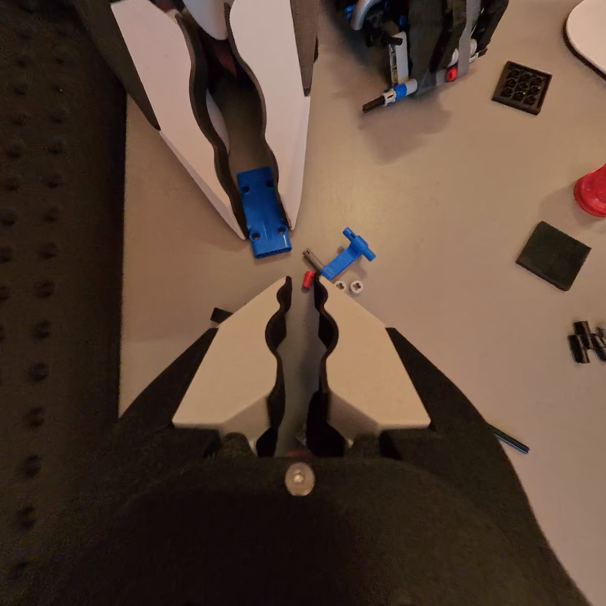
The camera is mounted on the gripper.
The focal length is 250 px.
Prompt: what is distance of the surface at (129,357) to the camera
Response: ~14.7 centimeters.

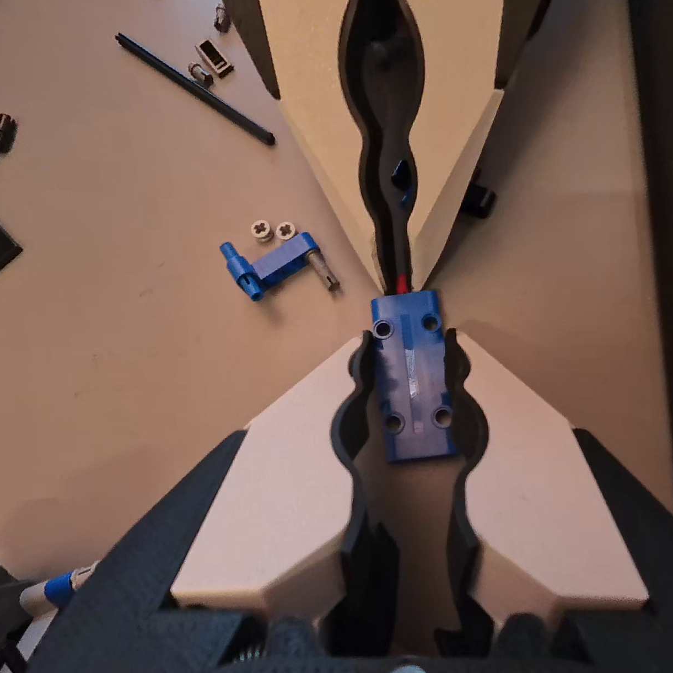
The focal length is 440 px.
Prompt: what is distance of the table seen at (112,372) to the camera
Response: ~17.7 centimeters.

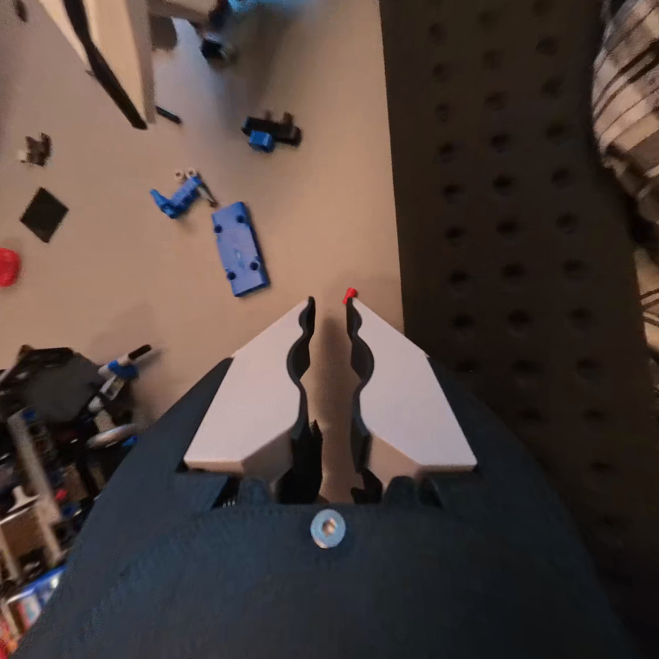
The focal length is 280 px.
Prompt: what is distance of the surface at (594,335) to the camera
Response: ~11.9 centimeters.

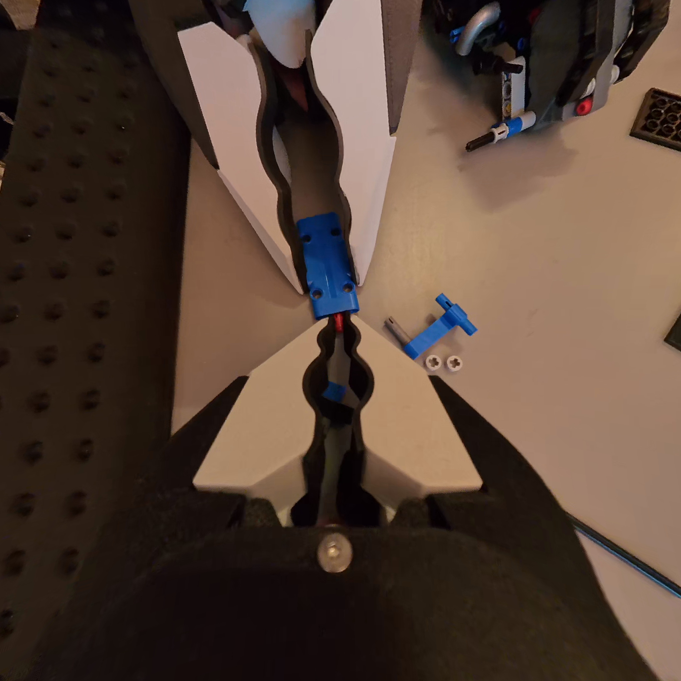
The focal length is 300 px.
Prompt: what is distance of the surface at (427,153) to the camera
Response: ~17.4 centimeters.

